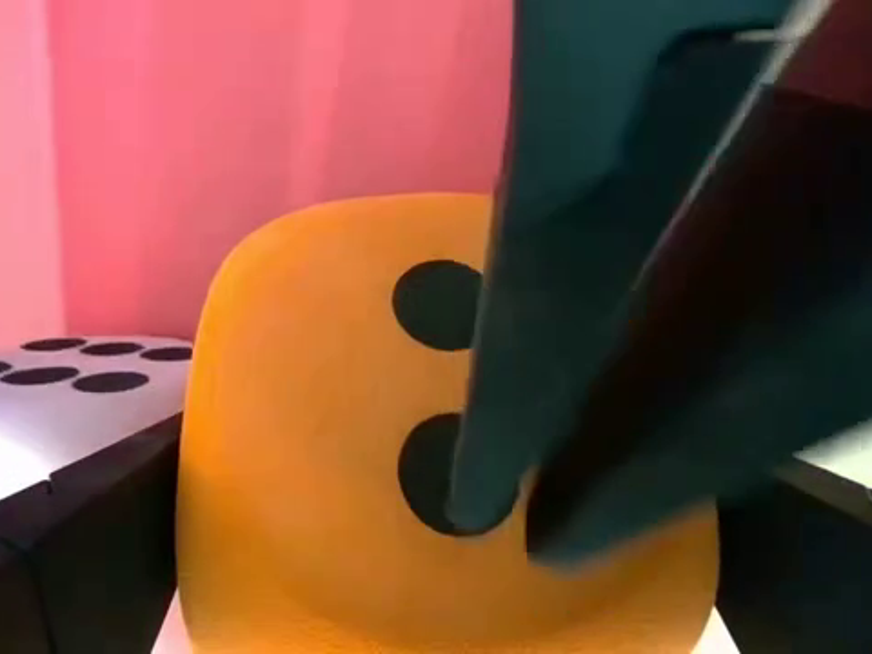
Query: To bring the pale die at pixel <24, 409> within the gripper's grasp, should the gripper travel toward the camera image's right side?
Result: No
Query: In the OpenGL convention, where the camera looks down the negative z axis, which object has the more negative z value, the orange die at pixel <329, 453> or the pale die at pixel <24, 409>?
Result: The pale die
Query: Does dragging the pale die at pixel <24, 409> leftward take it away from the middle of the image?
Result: Yes
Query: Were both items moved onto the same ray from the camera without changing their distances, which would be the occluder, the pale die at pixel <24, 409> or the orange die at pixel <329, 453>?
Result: The orange die
